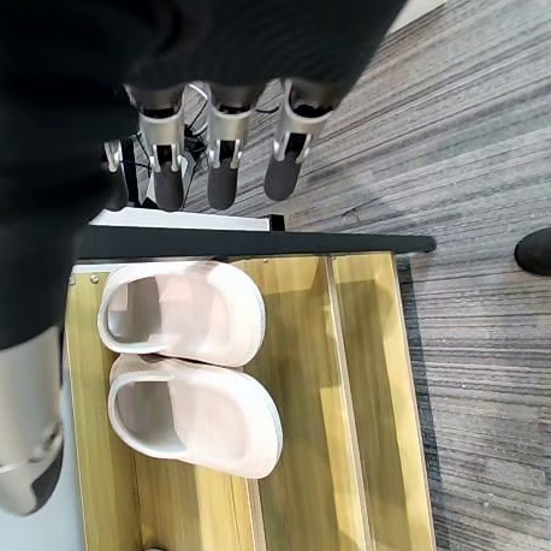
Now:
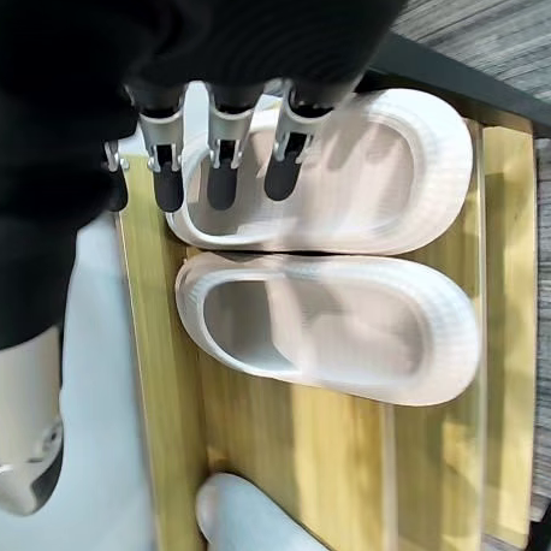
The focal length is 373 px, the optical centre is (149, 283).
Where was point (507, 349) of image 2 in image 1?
[396, 423]
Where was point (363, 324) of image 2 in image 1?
[220, 416]
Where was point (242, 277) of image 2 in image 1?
[144, 378]
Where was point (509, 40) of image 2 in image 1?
[380, 175]
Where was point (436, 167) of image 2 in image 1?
[241, 314]
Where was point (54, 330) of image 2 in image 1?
on the gripper
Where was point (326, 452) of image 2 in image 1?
[219, 522]
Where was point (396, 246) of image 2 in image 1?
[230, 362]
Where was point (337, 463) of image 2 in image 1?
[226, 531]
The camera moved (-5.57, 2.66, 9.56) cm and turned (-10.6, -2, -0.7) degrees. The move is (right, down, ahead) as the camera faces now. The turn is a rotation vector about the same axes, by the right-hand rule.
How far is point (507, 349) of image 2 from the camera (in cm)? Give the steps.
Match in image 1: (396, 423)
Lens distortion: small
Corrected for the turn = (396, 423) rotated by (10.6, 2, 0.7) degrees = (401, 354)
Disparity in x = 401 - 507 = -106 px
Pixels from centre = 401 - 149 = 252 px
Depth = (focal length × move right - pixels from centre × move ahead) / disparity = (373 × (-5.57) - 252 × 9.56) / (-106) = (-2077.61 - 2409.12) / (-106) = -4486.73 / (-106) = 42.3 cm
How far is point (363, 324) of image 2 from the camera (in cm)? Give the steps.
Match in image 1: (220, 416)
Lens distortion: small
Corrected for the turn = (220, 416) rotated by (10.6, 2, 0.7) degrees = (229, 344)
Disparity in x = 229 - 363 = -134 px
Pixels from centre = 229 - 149 = 80 px
Depth = (focal length × move right - pixels from centre × move ahead) / disparity = (373 × (-5.57) - 80 × 9.56) / (-134) = (-2077.61 - 764.8) / (-134) = -2842.41 / (-134) = 21.2 cm
